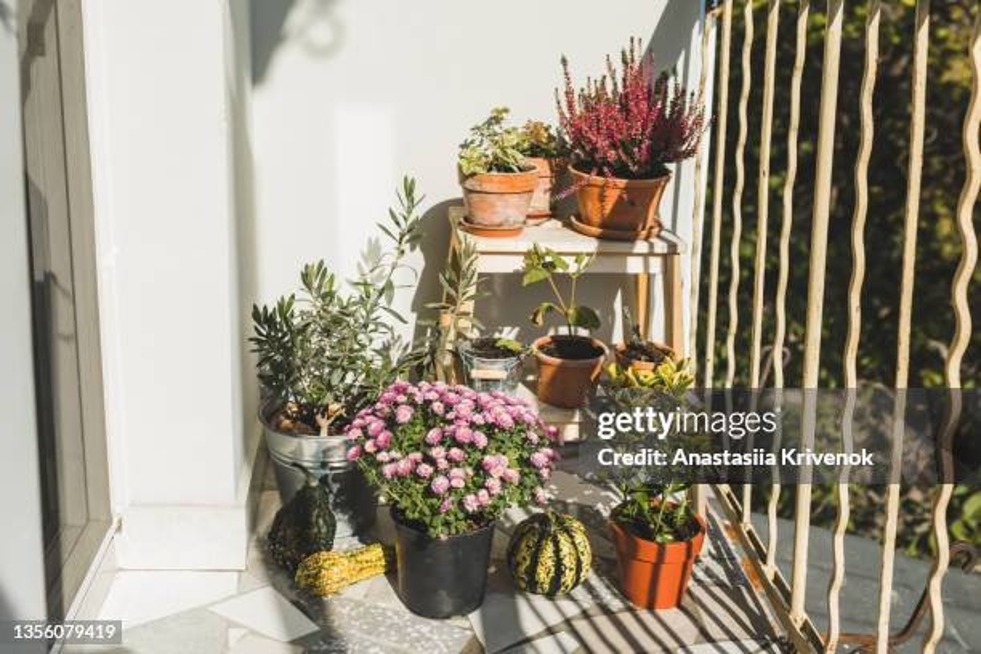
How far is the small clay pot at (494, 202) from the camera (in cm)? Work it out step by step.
Endpoints: (461, 186), (536, 186)
Physical size ≈ 20.5 cm
Size in pixels = 536 - 461 = 75 px
Focal length ≈ 1140 px
Distance = focal length × physical size / size in pixels = 1140 × 20.5 / 75 = 311.6 cm
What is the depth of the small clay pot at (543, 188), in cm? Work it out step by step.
Endpoints: (541, 157), (541, 219)
Physical size ≈ 18.1 cm
Size in pixels = 219 - 157 = 62 px
Distance = focal length × physical size / size in pixels = 1140 × 18.1 / 62 = 332.8 cm
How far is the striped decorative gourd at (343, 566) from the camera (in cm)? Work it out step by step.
Endpoints: (293, 579), (391, 559)
Physical size ≈ 24.6 cm
Size in pixels = √((391 - 293)² + (579 - 559)²) = 100 px
Distance = focal length × physical size / size in pixels = 1140 × 24.6 / 100 = 280.4 cm
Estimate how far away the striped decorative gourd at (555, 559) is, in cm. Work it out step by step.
Endpoints: (549, 510), (549, 597)
Physical size ≈ 21.0 cm
Size in pixels = 597 - 510 = 87 px
Distance = focal length × physical size / size in pixels = 1140 × 21.0 / 87 = 275.2 cm
